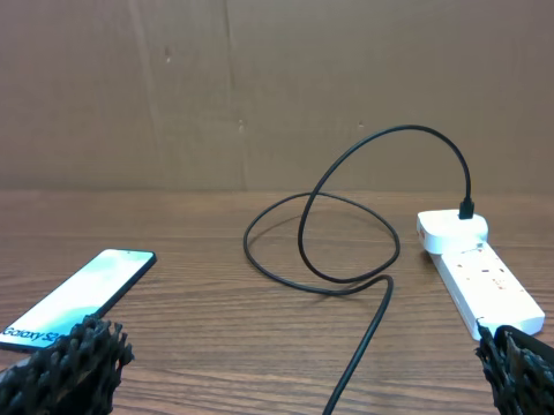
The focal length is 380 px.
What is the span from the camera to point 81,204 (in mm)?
654

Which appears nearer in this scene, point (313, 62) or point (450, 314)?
point (450, 314)

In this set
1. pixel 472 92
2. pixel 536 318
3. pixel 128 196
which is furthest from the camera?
pixel 128 196

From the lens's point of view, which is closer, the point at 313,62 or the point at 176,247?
the point at 176,247

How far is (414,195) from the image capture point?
58.5 cm

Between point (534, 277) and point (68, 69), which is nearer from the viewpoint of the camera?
point (534, 277)

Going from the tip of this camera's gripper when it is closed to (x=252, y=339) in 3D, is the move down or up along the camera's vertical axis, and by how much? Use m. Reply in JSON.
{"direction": "down", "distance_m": 0.085}

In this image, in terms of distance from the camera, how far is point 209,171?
658 mm

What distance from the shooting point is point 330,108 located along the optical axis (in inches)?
22.48

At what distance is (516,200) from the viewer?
0.544 metres

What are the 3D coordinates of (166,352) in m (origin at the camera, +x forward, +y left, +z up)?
(0.338, 0.096, -0.127)

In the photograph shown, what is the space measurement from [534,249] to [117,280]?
48.7 cm

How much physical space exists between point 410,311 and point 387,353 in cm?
5.9

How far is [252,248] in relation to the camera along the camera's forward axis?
0.484 meters

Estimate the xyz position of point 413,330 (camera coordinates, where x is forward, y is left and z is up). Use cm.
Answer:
(32.9, -12.4, -11.1)

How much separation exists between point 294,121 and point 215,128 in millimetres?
132

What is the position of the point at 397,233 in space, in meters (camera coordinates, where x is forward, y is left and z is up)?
(0.485, -0.160, -0.034)

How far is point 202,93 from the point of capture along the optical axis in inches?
23.60

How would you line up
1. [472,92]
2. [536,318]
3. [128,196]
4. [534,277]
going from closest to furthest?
[536,318]
[534,277]
[472,92]
[128,196]

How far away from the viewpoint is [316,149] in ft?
1.980

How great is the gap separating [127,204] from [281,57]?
0.343 m

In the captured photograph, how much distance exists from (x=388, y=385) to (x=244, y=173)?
437mm

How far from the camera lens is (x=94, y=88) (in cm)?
63.1

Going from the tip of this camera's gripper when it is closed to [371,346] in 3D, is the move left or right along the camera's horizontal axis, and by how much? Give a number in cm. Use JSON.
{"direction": "right", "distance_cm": 7.4}

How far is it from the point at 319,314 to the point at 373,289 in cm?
6.7

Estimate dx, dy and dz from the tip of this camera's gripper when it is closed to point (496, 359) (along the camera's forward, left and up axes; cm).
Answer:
(-0.5, -4.7, -0.4)

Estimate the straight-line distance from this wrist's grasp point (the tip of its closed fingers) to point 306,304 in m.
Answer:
0.290
